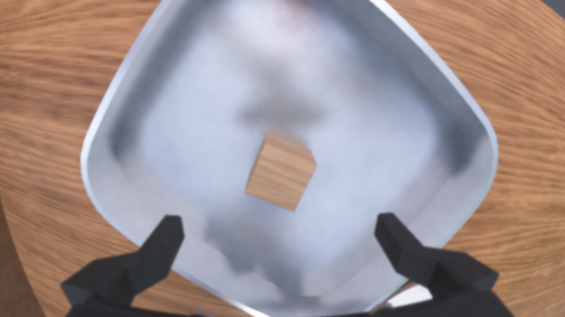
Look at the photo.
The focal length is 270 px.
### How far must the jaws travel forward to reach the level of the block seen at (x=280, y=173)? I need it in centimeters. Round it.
Approximately 7 cm.

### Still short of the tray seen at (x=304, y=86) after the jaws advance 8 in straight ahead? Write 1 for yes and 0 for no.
0

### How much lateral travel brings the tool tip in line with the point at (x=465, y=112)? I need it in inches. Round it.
Something like 5 in right.

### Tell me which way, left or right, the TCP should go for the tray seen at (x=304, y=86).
Right, I think.

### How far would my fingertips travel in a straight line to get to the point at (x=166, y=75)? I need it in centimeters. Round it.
14 cm in a straight line.

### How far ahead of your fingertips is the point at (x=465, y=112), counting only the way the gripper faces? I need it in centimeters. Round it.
Something like 7 cm.

